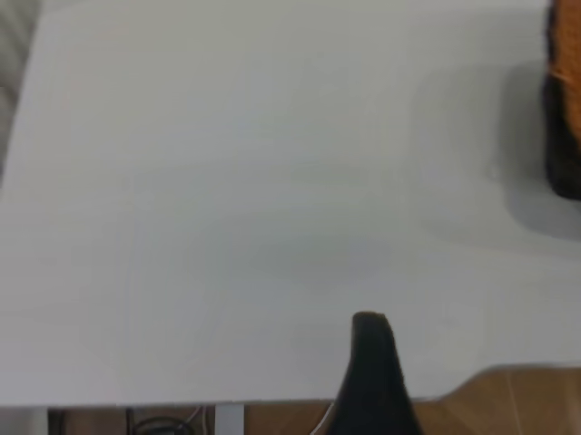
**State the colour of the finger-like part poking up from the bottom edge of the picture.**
Black

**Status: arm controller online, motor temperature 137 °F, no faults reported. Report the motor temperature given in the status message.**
The motor temperature is 137 °F.

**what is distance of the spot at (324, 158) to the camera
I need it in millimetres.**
around 554 millimetres

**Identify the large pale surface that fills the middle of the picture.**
It is the top of a white table.

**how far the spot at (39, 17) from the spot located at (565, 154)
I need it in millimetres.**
around 580 millimetres

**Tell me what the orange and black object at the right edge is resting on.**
The orange and black object is resting on a white tabletop.

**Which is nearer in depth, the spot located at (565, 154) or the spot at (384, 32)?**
the spot located at (565, 154)

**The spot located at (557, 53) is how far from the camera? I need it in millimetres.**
around 453 millimetres

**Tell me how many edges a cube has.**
A cube has 12 edges.

